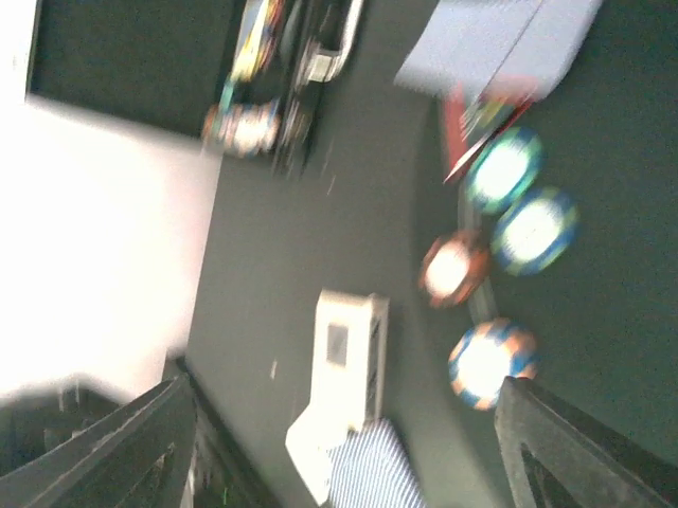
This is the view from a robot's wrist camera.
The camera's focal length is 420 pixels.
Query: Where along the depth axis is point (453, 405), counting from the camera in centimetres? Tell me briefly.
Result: 26.2 cm or so.
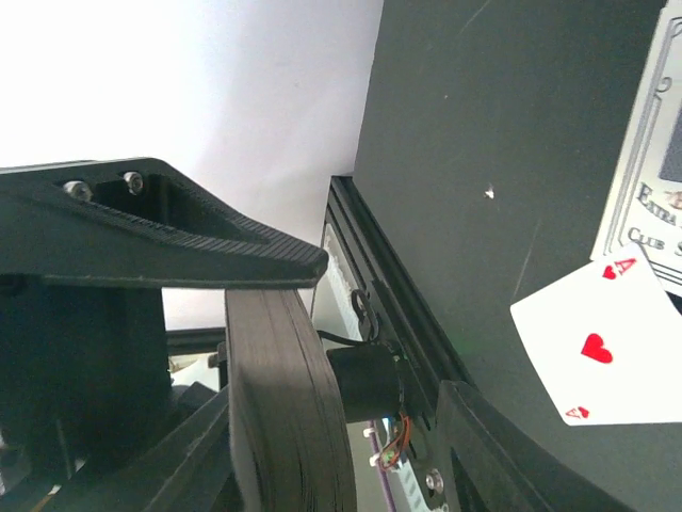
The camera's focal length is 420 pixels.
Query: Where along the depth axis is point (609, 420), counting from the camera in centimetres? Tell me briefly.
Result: 17.5 cm or so.
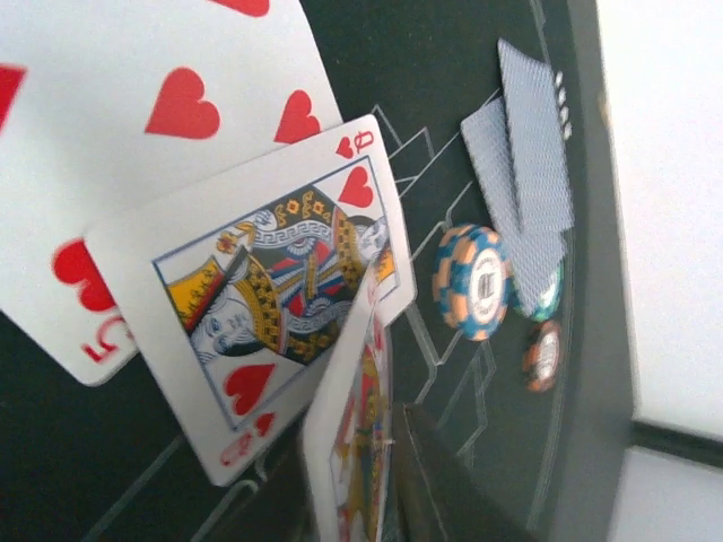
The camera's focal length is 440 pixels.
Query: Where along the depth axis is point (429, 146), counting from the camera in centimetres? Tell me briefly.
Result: 15.3 cm or so.
